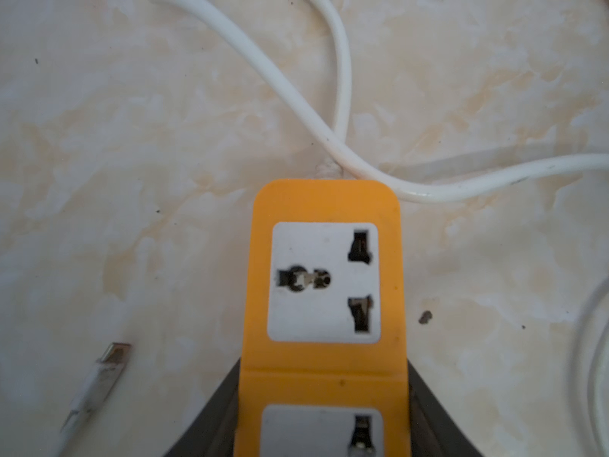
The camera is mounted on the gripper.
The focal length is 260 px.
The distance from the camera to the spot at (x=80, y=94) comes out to 5.7 inches.
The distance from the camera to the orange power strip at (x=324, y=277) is 2.8 inches.
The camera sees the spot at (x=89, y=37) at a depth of 6.0 inches.
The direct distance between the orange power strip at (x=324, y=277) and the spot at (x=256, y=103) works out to 4.1 inches.
